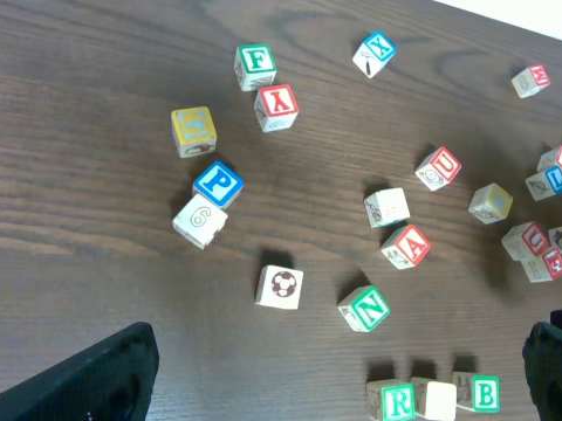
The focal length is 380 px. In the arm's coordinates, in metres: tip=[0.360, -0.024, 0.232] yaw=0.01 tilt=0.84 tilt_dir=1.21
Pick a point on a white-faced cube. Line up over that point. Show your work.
White-faced cube: at (200, 218)
Going straight down, the gripper lands at: (226, 337)
Gap right in the image ~ -0.030 m
Gap up in the image ~ 0.088 m
Image right, in the arm's axes = (cos(yaw), sin(yaw)) = (cos(0.01), sin(0.01)) = (1.000, 0.010)
Image up, in the arm's axes = (-sin(yaw), cos(yaw)) = (-0.010, 1.000)
Move = gap right * image right + gap up * image up = -0.030 * (1.000, 0.010) + 0.088 * (-0.010, 1.000) = (-0.031, 0.088) m
New position = tip + move = (0.360, -0.024) + (-0.031, 0.088) = (0.329, 0.064) m
Length of the move = sqrt((-0.031)**2 + 0.088**2) = 0.093 m
Lined up to begin with (within 0.02 m)? 0.093 >= 0.02, so no
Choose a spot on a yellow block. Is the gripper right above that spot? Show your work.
Yellow block: at (192, 124)
Going straight down, the gripper lands at: (226, 337)
Gap right in the image ~ -0.045 m
Gap up in the image ~ 0.166 m
Image right, in the arm's axes = (cos(yaw), sin(yaw)) = (cos(0.01), sin(0.01)) = (1.000, 0.010)
Image up, in the arm's axes = (-sin(yaw), cos(yaw)) = (-0.010, 1.000)
Move = gap right * image right + gap up * image up = -0.045 * (1.000, 0.010) + 0.166 * (-0.010, 1.000) = (-0.047, 0.166) m
New position = tip + move = (0.360, -0.024) + (-0.047, 0.166) = (0.313, 0.142) m
Length of the move = sqrt((-0.047)**2 + 0.166**2) = 0.173 m
Lined up (within 0.02 m)? 0.173 >= 0.02, so no
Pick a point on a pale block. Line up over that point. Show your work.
Pale block: at (281, 280)
Going straight down, the gripper lands at: (226, 337)
Gap right in the image ~ 0.035 m
Gap up in the image ~ 0.045 m
Image right, in the arm's axes = (cos(yaw), sin(yaw)) = (cos(0.01), sin(0.01)) = (1.000, 0.010)
Image up, in the arm's axes = (-sin(yaw), cos(yaw)) = (-0.010, 1.000)
Move = gap right * image right + gap up * image up = 0.035 * (1.000, 0.010) + 0.045 * (-0.010, 1.000) = (0.035, 0.045) m
New position = tip + move = (0.360, -0.024) + (0.035, 0.045) = (0.395, 0.021) m
Length of the move = sqrt(0.035**2 + 0.045**2) = 0.057 m
Lined up to begin with (within 0.02 m)? 0.057 >= 0.02, so no
